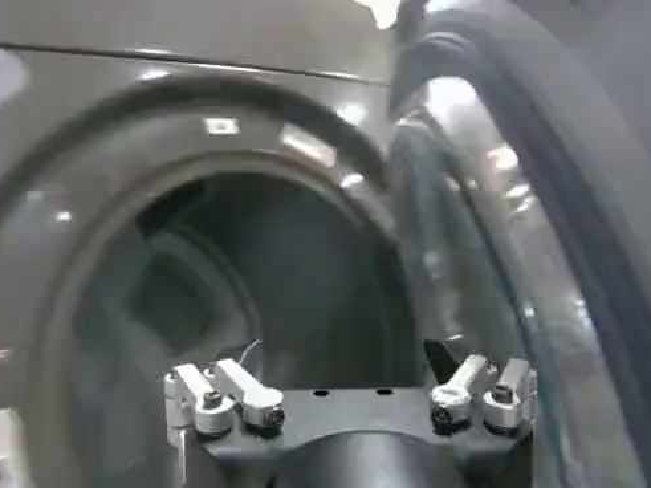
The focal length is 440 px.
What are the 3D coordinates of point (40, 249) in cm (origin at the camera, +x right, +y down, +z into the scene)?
(-21.3, 0.4, 32.4)

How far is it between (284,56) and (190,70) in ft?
0.470

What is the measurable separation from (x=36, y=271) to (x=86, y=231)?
48mm

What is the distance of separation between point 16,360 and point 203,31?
1.146 feet

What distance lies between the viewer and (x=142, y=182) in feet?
1.284

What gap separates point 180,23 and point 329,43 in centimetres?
22.1

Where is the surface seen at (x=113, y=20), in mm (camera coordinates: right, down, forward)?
(-191, -201, 390)

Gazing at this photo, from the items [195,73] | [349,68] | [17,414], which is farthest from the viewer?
[349,68]

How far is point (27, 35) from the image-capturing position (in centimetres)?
34.2

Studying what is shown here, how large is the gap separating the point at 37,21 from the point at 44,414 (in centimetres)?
30.6

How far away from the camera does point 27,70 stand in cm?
33.4

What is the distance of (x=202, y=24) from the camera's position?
45.3 centimetres

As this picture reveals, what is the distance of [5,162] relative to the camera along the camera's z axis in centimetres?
31.3

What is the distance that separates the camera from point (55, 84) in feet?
1.131

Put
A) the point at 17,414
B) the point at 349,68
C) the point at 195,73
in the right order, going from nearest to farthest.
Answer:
the point at 17,414
the point at 195,73
the point at 349,68

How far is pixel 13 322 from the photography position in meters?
0.306

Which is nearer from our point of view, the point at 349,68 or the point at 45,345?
the point at 45,345

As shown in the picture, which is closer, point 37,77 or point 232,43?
point 37,77

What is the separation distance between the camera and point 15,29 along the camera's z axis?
1.109 feet

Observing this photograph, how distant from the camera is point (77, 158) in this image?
1.160ft

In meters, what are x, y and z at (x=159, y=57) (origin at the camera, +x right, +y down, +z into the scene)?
(-0.158, -0.178, 0.414)

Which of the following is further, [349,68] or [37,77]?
[349,68]

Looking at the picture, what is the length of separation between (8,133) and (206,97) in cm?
17.8
